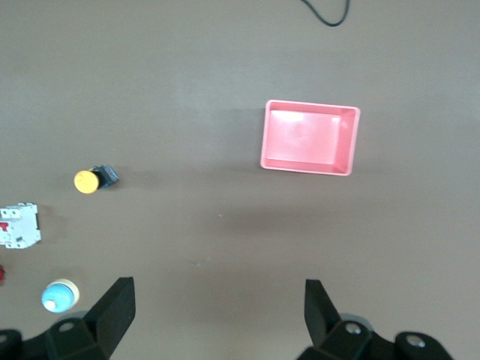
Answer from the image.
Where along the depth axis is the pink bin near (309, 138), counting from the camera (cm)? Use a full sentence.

From where the picture was taken, the pink bin near (309, 138) is about 52.7 centimeters away.

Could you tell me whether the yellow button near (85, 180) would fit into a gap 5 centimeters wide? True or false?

true

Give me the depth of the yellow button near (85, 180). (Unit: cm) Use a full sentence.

Measured from the camera, the yellow button near (85, 180) is 47.2 centimeters away.

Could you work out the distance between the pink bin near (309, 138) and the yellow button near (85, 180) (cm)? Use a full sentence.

The yellow button near (85, 180) lies at a distance from the pink bin near (309, 138) of about 38.9 centimeters.

